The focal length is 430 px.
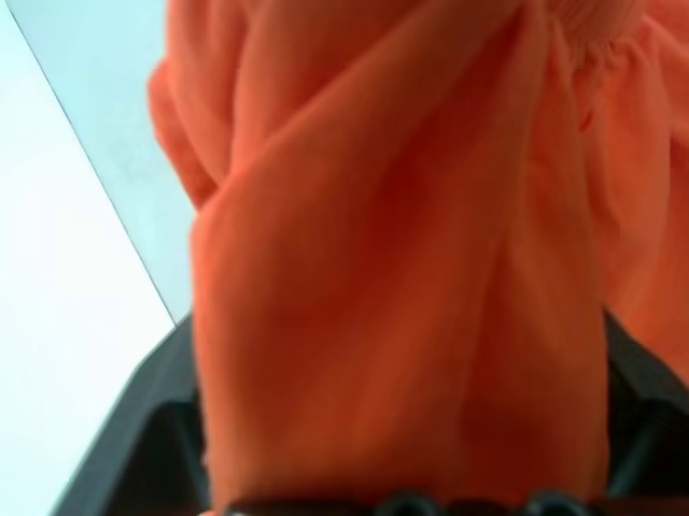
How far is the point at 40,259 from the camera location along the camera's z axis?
354mm

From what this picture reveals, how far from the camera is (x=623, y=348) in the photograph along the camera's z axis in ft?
0.230

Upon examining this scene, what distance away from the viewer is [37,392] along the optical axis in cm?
35.9

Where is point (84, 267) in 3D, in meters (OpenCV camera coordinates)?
(-0.199, 0.007, 0.327)

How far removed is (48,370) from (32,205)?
140 mm

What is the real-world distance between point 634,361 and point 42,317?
41.4 cm

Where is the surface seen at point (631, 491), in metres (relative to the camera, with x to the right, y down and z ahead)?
(0.046, 0.037, 0.066)

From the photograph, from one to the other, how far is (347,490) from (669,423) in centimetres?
4.9

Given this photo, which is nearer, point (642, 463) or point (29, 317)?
point (642, 463)

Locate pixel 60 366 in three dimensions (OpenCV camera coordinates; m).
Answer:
(-0.228, 0.088, 0.342)

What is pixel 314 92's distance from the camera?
0.066 meters

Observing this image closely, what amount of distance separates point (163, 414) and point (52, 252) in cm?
35.0

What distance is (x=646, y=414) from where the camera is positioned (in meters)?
0.064

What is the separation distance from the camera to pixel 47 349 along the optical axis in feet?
1.150

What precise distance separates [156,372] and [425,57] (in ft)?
0.220

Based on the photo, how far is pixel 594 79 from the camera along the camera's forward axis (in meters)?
0.097

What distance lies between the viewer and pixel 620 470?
68mm

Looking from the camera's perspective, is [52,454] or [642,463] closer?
[642,463]

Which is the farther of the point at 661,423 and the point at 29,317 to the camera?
the point at 29,317

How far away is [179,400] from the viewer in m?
0.067

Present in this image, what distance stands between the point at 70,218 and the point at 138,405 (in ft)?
1.078
